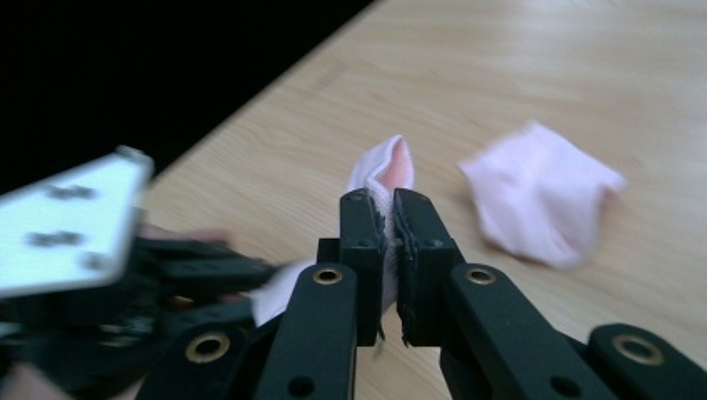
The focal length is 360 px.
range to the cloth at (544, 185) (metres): 0.246
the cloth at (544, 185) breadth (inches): 3.6
